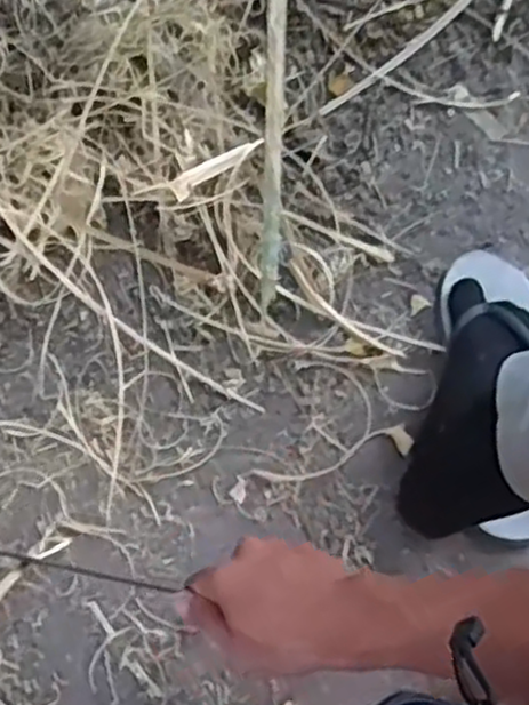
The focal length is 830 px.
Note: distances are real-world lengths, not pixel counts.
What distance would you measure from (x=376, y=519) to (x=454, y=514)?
0.066 meters

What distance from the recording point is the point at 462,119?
0.852m

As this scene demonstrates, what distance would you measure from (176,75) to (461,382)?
1.210 feet

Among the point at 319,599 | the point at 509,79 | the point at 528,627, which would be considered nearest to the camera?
the point at 528,627

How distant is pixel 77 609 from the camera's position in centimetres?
71.7

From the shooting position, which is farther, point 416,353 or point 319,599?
point 416,353

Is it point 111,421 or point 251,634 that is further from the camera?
point 111,421

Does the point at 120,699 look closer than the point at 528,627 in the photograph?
No

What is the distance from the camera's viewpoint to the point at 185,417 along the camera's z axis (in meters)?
0.758

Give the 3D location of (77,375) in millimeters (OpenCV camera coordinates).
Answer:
(-170, 21, 746)

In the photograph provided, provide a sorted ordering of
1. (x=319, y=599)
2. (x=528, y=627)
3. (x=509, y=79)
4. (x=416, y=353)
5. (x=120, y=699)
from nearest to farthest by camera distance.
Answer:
(x=528, y=627)
(x=319, y=599)
(x=120, y=699)
(x=416, y=353)
(x=509, y=79)

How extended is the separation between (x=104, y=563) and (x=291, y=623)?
26.1 cm

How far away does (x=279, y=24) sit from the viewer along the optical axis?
781 millimetres

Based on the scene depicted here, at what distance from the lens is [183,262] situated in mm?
773

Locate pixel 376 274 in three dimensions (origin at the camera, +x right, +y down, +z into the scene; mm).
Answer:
(106, -75, 806)

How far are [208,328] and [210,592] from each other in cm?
29.1

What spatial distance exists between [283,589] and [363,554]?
23.0 cm

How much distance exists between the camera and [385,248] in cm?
80.1

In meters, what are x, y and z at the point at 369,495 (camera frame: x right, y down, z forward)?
(0.092, 0.126, 0.755)

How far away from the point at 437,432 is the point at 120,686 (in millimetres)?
344

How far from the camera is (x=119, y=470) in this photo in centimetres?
74.1

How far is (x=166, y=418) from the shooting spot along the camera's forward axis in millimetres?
756

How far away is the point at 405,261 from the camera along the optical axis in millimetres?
804
